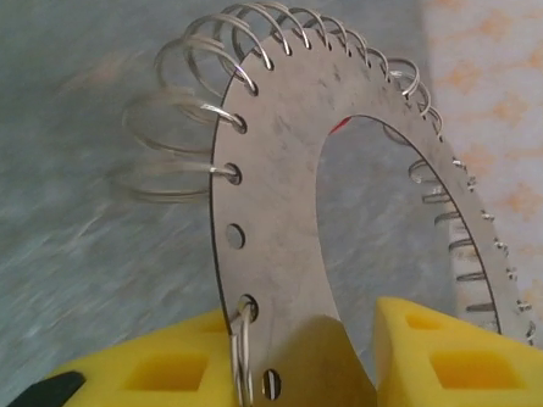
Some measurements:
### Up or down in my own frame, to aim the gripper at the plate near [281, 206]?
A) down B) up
B

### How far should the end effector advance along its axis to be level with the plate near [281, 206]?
0.8 cm

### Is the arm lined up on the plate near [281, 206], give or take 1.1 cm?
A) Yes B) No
B

